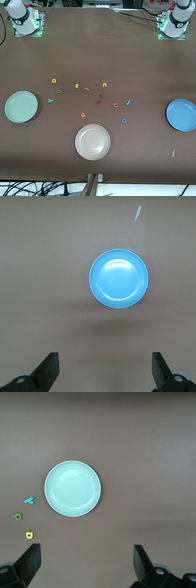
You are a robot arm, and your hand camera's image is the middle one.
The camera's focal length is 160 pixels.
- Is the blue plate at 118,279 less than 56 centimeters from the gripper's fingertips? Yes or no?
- Yes
